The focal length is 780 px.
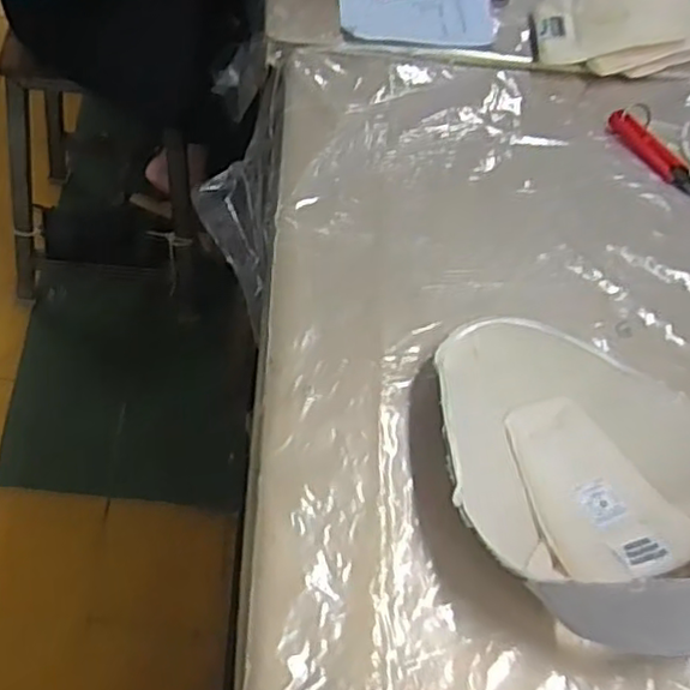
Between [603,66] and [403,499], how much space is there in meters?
0.48

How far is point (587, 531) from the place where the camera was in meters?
0.53

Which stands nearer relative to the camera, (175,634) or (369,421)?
(369,421)

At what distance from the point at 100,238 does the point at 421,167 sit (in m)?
0.78

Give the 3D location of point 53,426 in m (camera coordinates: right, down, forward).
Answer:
(-0.495, 0.140, 1.251)

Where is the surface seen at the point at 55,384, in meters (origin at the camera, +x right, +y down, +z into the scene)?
(-0.501, 0.069, 1.282)

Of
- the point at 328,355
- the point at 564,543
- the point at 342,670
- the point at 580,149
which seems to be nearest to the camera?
the point at 342,670

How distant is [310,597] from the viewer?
1.610ft

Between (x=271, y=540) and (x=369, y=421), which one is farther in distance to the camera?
(x=369, y=421)

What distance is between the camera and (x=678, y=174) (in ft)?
2.46

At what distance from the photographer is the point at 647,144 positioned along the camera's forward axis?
0.76 m

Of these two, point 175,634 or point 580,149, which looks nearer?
point 580,149

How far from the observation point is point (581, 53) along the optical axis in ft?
2.62

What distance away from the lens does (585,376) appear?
0.61 metres

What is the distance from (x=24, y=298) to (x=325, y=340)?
37.19 inches

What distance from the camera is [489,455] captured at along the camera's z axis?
55.2 cm

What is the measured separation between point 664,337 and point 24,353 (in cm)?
103.0

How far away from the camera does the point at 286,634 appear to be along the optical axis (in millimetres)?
477

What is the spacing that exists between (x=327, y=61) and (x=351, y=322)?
0.29 meters

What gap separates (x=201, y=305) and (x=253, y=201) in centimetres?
56.7

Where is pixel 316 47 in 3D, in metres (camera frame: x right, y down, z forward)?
(-0.032, -0.282, 0.765)

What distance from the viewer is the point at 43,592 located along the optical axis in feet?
3.66

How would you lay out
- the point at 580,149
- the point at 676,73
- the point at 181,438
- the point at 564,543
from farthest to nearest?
the point at 181,438
the point at 676,73
the point at 580,149
the point at 564,543
